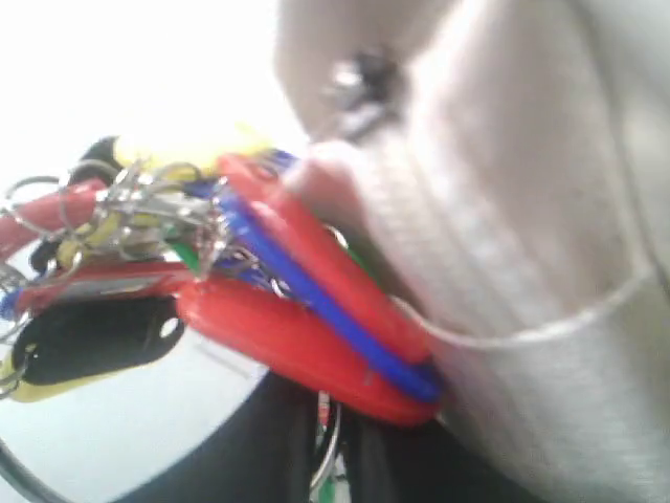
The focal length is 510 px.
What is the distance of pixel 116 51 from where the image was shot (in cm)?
24.3

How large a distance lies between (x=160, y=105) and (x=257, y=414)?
191mm

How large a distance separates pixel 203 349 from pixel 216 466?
0.169 m

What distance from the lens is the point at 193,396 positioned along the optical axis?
226 mm

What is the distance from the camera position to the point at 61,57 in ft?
0.820

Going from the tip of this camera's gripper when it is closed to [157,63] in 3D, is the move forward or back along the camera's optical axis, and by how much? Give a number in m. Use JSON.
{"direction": "forward", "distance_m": 0.117}

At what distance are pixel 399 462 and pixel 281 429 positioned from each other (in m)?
0.018

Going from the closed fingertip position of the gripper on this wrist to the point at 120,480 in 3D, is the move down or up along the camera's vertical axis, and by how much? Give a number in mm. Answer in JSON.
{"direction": "down", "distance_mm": 80}

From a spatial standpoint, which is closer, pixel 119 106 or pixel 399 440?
pixel 399 440

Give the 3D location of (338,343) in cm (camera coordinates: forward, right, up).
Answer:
(8.3, 0.1, -1.8)

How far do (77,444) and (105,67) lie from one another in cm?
17.5

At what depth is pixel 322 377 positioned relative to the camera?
0.081 meters

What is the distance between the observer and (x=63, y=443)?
9.51 inches

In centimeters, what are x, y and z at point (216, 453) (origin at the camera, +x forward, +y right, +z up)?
(6.9, -1.6, -3.0)

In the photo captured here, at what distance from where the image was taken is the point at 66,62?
24.9 centimetres

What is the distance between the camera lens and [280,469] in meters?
0.065

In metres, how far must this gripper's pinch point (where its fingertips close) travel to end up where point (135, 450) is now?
0.153

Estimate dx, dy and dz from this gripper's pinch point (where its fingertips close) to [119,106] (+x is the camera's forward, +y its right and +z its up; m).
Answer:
(0.123, -0.099, 0.089)

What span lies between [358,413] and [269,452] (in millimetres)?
17

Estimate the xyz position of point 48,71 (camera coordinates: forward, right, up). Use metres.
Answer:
(0.253, -0.139, 0.077)

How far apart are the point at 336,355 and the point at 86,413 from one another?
0.205 m

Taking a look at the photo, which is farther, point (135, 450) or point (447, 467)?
point (135, 450)

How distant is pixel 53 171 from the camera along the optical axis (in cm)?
25.2

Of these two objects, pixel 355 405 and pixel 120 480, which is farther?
pixel 120 480

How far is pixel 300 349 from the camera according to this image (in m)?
0.082
